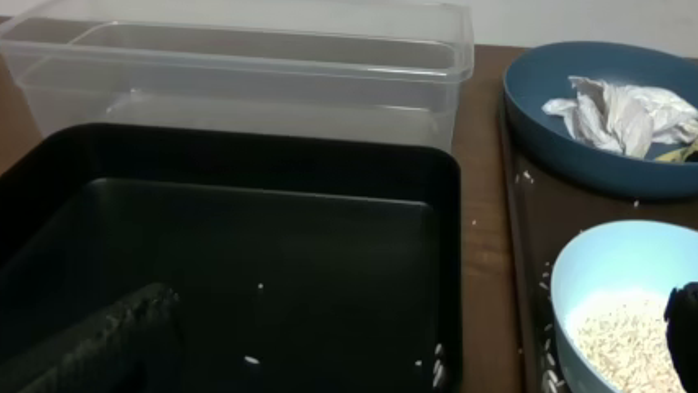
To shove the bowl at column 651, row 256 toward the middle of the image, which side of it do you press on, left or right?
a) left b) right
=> b
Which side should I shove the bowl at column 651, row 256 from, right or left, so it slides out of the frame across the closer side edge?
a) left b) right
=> a
